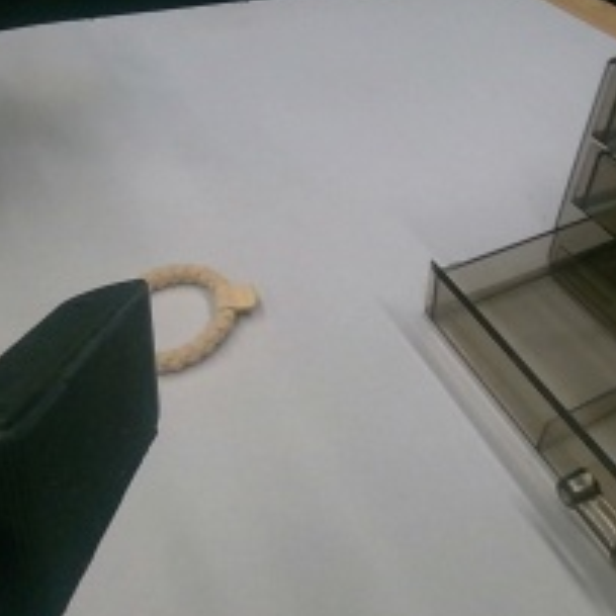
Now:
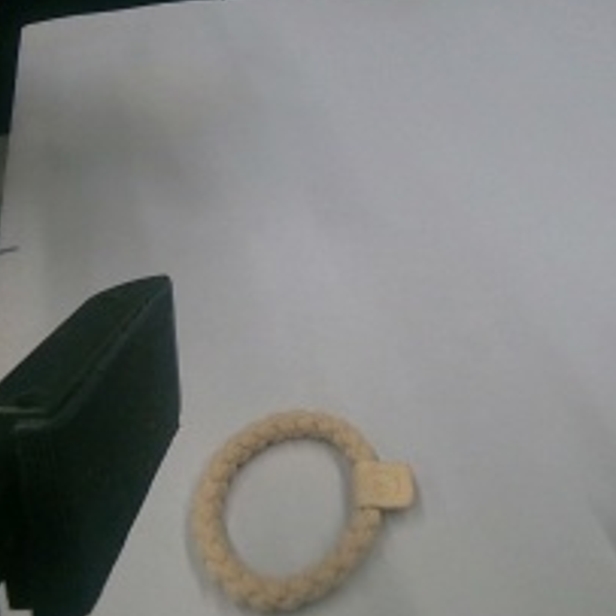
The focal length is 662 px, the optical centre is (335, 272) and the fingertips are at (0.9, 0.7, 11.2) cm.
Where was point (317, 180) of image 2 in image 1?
[178, 138]
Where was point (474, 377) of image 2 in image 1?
[298, 240]
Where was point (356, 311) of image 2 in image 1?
[212, 210]
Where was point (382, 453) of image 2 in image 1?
[233, 280]
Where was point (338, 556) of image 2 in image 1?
[206, 334]
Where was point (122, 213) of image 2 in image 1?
[24, 170]
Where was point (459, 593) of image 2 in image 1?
[289, 350]
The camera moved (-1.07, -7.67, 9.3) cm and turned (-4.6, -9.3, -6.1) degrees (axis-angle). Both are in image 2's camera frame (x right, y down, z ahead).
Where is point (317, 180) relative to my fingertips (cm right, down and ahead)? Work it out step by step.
In image 1: (178, 138)
Lens distortion: small
Corrected for the turn = (178, 138) rotated by (4.6, 9.3, 6.1) degrees = (304, 75)
Parallax in y = 75 - 180 = -105 px
Pixels from centre = 75 - 272 = -197 px
Depth = (focal length * move down - pixels from centre * move ahead) / parallax = (662 * (-7.67) - (-197) * 9.3) / (-105) = (-5077.54 - (-1832.1)) / (-105) = -3245.44 / (-105) = 30.9 cm
Right of the camera = (x - centre x) * depth / focal length = (317 - 335) * 30.9 / 662 = -0.8 cm
Down from the camera = (y - centre y) * depth / focal length = (180 - 272) * 30.9 / 662 = -4.3 cm
Offset = (right, down, depth) - fingertips = (-0.8, -4.3, 30.9) - (0.9, 0.7, 11.2) = (-1.7, -5.0, 19.7) cm
Between the fingers? no
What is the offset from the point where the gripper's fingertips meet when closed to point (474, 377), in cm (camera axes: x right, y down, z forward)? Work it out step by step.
In image 1: (298, 240)
Lens distortion: small
Corrected for the turn = (298, 240) rotated by (4.6, 9.3, 6.1) degrees = (412, 188)
Parallax in y = 188 - 377 = -189 px
Pixels from centre = 188 - 272 = -84 px
Depth = (focal length * move down - pixels from centre * move ahead) / parallax = (662 * (-7.67) - (-84) * 9.3) / (-189) = (-5077.54 - (-781.2)) / (-189) = -4296.34 / (-189) = 22.7 cm
Right of the camera = (x - centre x) * depth / focal length = (474 - 335) * 22.7 / 662 = 4.8 cm
Down from the camera = (y - centre y) * depth / focal length = (377 - 272) * 22.7 / 662 = 3.6 cm
Offset = (right, down, depth) - fingertips = (4.8, 3.6, 22.7) - (0.9, 0.7, 11.2) = (3.9, 2.9, 11.5) cm
Between the fingers? no
